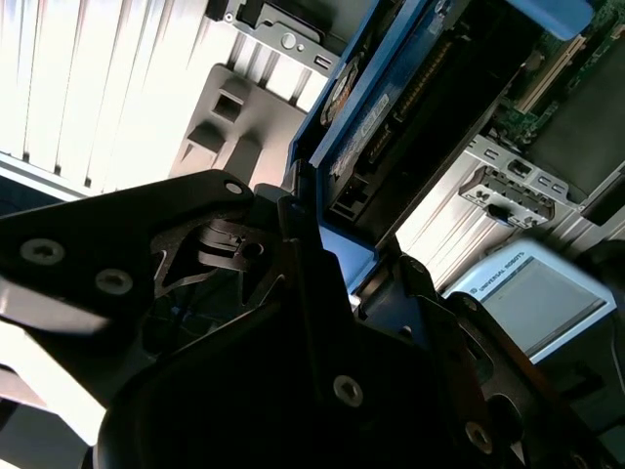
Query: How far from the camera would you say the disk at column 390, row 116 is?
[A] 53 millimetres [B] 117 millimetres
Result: B
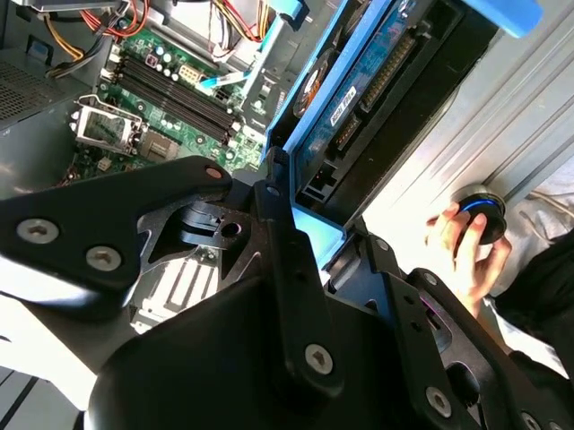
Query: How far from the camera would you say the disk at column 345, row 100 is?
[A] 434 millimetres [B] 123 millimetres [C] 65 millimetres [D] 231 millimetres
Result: B
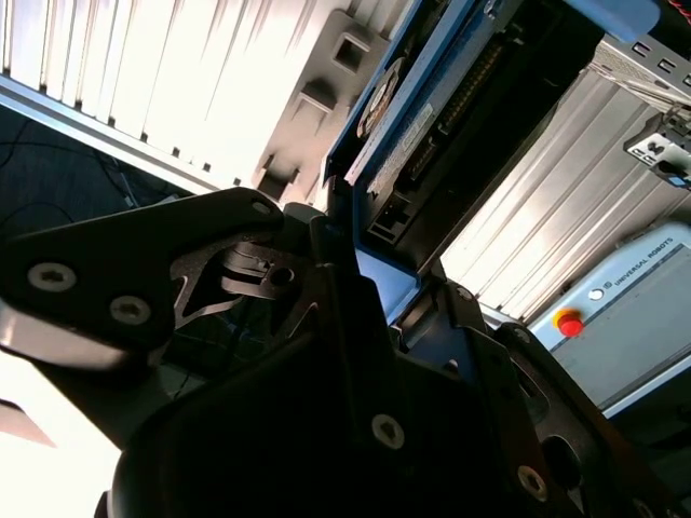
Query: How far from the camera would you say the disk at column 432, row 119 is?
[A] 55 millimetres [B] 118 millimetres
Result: B
